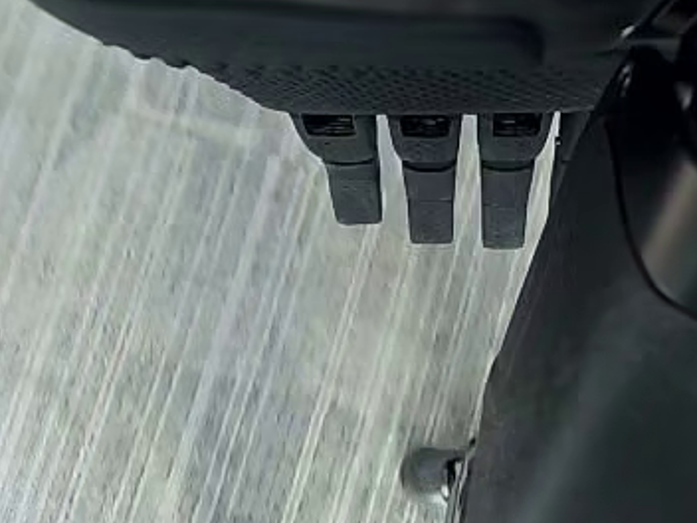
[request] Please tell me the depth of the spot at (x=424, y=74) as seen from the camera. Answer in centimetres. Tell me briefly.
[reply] Depth: 8.0 cm.
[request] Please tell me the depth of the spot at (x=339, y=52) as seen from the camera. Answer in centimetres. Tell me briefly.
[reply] Depth: 6.8 cm.
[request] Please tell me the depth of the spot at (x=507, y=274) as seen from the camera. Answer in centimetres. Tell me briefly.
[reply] Depth: 60.4 cm.
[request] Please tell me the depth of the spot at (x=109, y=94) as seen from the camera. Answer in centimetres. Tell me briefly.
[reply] Depth: 63.2 cm.
